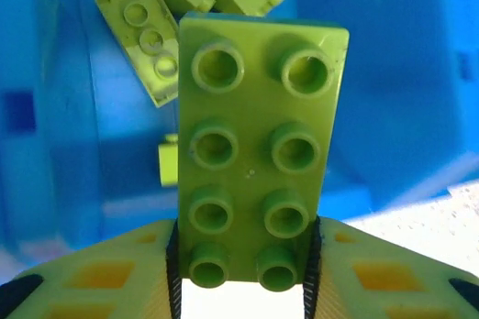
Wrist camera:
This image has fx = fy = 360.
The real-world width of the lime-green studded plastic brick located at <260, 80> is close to 3.1 cm.
